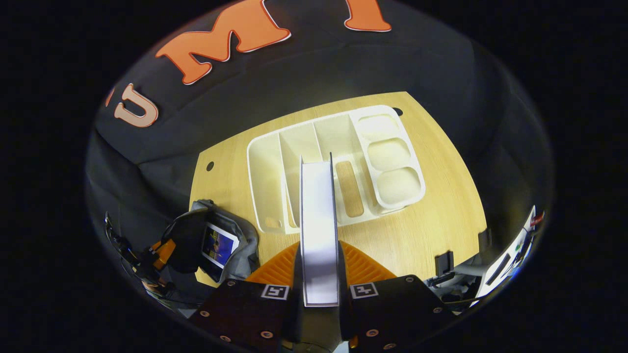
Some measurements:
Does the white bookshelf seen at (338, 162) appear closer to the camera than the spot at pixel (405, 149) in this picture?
No
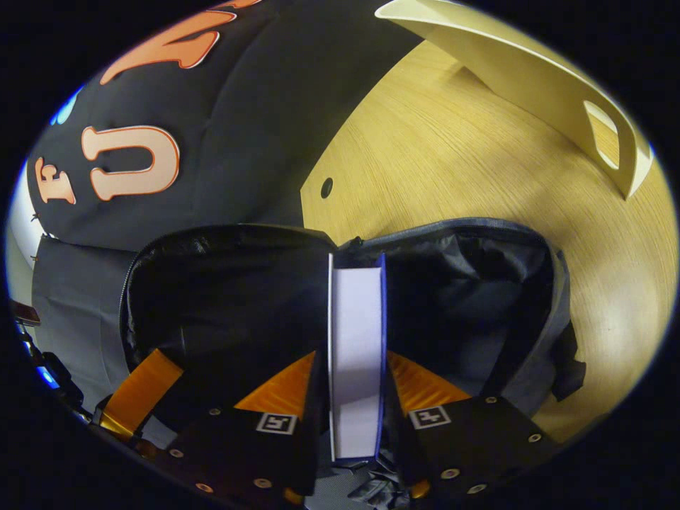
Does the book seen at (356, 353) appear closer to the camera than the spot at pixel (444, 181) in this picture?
Yes
